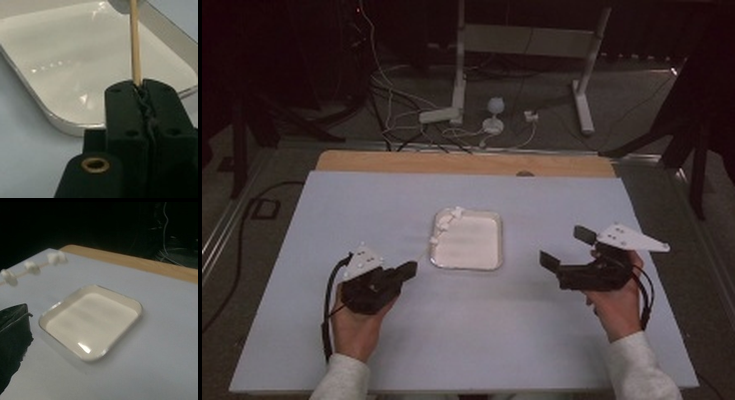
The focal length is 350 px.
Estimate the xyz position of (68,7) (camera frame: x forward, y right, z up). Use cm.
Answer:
(32.1, -2.8, 8.6)

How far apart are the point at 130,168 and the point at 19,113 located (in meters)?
0.162

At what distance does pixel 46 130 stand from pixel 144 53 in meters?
0.118

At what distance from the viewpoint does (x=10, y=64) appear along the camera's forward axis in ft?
0.760

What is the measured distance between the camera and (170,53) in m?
0.297

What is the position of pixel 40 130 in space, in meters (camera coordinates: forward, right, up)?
(0.219, -0.037, -0.020)

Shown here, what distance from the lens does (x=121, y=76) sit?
0.267 m

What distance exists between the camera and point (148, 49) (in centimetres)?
29.6

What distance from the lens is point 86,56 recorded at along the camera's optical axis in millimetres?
276

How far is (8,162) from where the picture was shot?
0.653 ft

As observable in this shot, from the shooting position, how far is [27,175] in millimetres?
195

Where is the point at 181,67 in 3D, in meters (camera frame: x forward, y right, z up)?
(0.287, 0.069, 0.026)

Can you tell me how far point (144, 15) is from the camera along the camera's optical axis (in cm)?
31.7

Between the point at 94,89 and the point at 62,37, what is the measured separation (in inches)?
2.52

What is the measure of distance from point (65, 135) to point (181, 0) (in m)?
0.232

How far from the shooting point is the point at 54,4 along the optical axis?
1.023 ft

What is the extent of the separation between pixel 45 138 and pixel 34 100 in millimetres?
33
